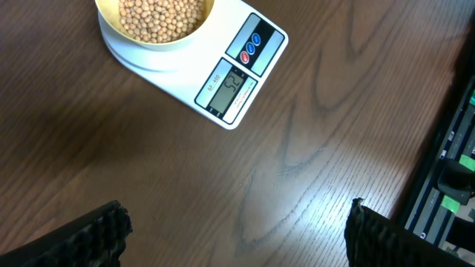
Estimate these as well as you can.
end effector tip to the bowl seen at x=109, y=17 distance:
24.6cm
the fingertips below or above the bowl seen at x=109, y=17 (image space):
below
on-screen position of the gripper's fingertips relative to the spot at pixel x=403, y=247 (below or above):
above
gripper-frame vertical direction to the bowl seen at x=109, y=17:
up
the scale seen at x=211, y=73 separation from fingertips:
23.3cm
